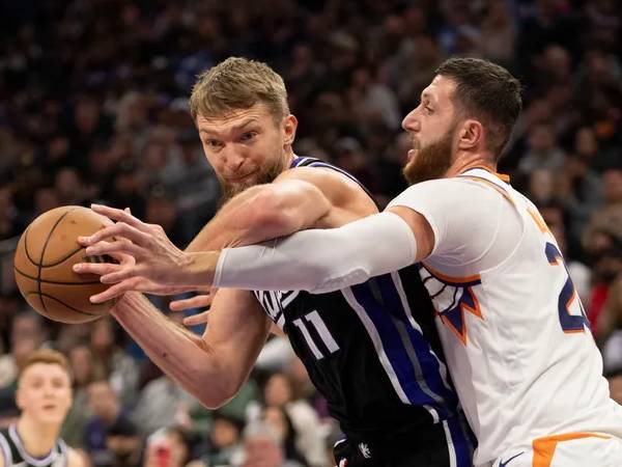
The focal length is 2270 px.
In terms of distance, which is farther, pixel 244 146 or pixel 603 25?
pixel 603 25

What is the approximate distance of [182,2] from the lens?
31422 mm

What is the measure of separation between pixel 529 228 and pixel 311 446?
992 cm

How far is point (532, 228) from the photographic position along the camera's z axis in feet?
23.8

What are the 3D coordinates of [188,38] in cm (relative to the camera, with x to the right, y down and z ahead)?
(-160, -253, 2948)

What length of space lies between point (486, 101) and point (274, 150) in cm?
84

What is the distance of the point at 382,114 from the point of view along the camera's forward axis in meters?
24.7

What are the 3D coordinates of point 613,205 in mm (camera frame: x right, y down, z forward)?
(2553, -232, 19141)

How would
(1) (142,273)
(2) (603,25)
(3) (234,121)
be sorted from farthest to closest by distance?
(2) (603,25) > (3) (234,121) > (1) (142,273)

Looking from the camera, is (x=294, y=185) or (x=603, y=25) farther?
(x=603, y=25)

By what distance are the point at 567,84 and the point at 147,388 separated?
20.4 ft

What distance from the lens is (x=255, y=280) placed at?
665 cm

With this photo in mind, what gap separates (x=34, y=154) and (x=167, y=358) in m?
19.1

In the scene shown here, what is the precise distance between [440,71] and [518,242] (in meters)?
0.98

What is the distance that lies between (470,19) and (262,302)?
17.9 m

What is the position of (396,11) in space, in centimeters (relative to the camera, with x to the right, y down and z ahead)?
(106, -275, 2812)

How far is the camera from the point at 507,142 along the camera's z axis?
7926 mm

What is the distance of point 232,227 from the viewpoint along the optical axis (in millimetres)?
6789

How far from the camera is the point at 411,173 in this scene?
25.4 ft

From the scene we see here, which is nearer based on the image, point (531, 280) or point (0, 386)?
point (531, 280)

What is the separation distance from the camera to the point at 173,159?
25062 mm

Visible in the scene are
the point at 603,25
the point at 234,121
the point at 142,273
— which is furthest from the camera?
the point at 603,25

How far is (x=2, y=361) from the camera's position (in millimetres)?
20422
